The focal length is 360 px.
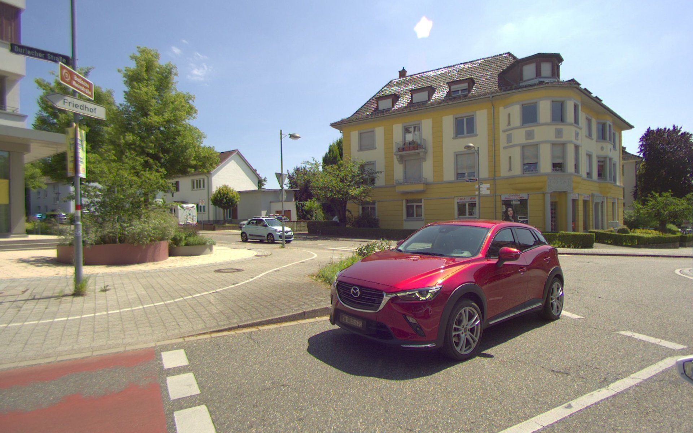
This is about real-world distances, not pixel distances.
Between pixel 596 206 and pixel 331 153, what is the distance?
29.4 m

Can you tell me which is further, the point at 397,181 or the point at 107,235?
the point at 397,181

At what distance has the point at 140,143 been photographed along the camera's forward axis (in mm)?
23434

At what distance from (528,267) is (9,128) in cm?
1884

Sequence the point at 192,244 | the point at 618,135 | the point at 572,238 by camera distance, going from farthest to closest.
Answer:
the point at 618,135, the point at 572,238, the point at 192,244

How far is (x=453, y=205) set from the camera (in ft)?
98.3

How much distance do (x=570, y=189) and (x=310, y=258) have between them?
24898mm

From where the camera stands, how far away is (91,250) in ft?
33.2

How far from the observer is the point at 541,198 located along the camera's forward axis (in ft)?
86.8

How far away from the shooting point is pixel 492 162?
2821 centimetres

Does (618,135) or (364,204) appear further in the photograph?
(618,135)

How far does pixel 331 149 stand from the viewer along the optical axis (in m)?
46.7

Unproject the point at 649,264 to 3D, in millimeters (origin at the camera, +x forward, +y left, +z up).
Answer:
(11791, -9963, -1448)

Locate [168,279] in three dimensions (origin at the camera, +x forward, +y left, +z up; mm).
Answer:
(7833, 3980, -1270)

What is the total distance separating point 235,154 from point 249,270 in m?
43.0

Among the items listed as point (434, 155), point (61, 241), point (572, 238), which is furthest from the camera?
point (434, 155)

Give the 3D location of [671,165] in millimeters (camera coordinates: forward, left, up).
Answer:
(42342, -38408, 6136)

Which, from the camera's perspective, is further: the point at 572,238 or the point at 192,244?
the point at 572,238

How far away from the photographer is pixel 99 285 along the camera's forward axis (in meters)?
6.94

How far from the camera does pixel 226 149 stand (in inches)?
1925

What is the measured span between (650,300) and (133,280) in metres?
10.3

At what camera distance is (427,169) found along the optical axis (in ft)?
102

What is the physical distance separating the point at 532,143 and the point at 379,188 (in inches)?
511
